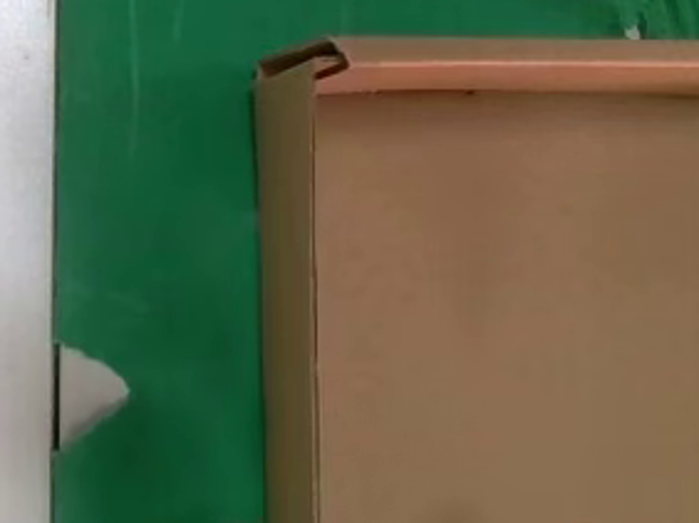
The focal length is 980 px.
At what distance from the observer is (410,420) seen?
0.275 metres

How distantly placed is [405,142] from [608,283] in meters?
0.078

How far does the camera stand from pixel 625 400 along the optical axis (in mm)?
299

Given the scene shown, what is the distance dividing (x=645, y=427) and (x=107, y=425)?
0.530 feet

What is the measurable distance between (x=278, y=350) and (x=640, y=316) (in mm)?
119

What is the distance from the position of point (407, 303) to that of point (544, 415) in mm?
56

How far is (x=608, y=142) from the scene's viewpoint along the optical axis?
288 millimetres

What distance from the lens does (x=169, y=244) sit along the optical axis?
9.79 inches

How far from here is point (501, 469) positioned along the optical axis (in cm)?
28.6

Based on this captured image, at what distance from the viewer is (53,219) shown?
240 mm

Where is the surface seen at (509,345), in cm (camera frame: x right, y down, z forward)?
(4.6, 2.4, 28.4)

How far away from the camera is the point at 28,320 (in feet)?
0.790

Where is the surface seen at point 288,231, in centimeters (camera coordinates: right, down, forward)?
(-1.4, -0.7, 23.1)

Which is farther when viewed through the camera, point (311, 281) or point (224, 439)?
point (224, 439)

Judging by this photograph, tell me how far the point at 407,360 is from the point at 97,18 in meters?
0.123

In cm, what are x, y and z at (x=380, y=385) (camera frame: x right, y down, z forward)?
(0.9, 3.4, 27.1)

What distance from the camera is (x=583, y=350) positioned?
0.292 m

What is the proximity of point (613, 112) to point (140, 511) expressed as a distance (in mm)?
175

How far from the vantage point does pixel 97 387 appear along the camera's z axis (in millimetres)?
247
